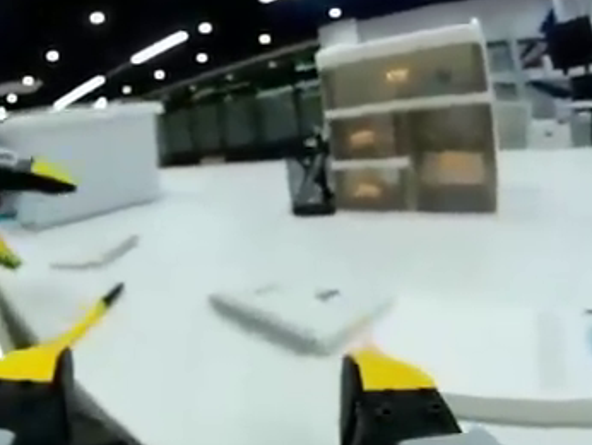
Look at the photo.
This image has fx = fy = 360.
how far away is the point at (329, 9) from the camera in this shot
roughly 4.75 metres

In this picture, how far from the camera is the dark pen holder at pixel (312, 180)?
roughly 0.53 metres

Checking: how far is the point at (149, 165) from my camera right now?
roughly 0.83 metres

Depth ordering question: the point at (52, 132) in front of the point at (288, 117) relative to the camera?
yes

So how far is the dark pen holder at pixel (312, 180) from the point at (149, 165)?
roughly 0.49 metres

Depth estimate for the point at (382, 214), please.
roughly 0.47 metres

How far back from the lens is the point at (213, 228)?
roughly 0.53 metres

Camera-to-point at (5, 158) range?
roughly 0.25 metres

